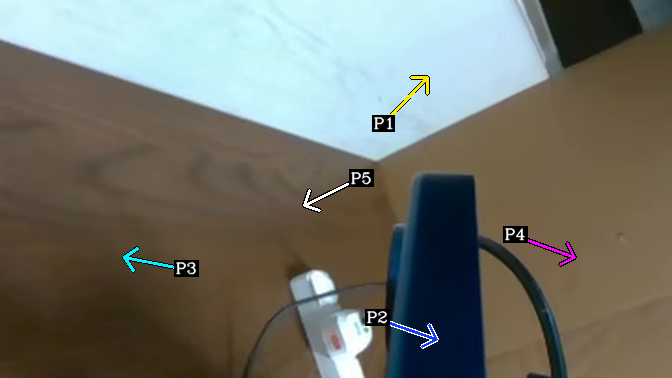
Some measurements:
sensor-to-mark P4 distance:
0.943 meters
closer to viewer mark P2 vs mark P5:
Mark P2
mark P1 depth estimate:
0.841 meters
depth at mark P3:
0.518 meters
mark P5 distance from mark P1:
0.246 meters
